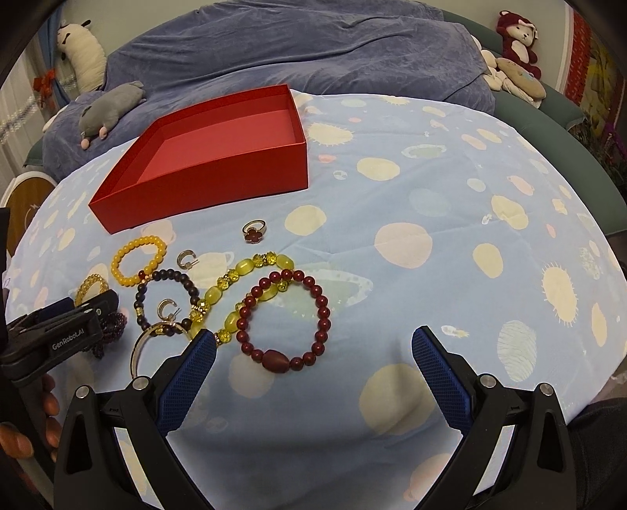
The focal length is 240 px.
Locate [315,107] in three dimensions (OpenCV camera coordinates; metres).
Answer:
(0.001, -0.259, 0.342)

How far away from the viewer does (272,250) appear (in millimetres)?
185

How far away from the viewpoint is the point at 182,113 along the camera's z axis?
12.28 inches

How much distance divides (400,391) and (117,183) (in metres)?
0.36

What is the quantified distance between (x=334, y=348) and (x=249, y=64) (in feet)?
4.22

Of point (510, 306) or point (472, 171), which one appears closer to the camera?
point (510, 306)

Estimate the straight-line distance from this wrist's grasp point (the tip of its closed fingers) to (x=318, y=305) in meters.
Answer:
0.03

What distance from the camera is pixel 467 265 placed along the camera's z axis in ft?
0.55

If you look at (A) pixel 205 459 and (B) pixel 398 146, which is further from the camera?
(B) pixel 398 146

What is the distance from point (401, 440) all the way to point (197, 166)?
246mm

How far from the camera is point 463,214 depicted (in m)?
0.20

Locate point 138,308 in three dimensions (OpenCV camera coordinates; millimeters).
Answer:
(-139, 35, 153)

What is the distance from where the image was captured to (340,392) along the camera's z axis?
125 millimetres

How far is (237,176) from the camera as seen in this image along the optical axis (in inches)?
7.71

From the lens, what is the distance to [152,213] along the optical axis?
205mm

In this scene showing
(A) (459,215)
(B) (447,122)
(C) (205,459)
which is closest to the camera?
(C) (205,459)

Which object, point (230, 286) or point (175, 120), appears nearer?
point (230, 286)

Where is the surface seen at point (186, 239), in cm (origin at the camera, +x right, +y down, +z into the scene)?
(-11.5, -2.2, 19.6)

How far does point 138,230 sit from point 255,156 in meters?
0.15

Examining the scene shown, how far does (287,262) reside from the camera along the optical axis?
171mm

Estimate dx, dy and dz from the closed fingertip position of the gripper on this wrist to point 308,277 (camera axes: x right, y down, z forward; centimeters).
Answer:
(-0.5, -2.8, 3.0)

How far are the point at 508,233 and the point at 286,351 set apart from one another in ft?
0.76

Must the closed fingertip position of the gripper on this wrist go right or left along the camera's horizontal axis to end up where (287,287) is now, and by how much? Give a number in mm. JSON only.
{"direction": "left", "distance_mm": 20}

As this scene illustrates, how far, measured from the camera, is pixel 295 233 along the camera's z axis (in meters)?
0.19

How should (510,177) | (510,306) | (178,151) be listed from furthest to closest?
(178,151)
(510,177)
(510,306)

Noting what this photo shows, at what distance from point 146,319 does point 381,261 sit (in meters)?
0.19

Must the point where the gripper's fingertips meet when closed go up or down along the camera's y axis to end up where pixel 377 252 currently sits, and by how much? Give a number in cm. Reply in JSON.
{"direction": "up", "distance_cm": 4.5}
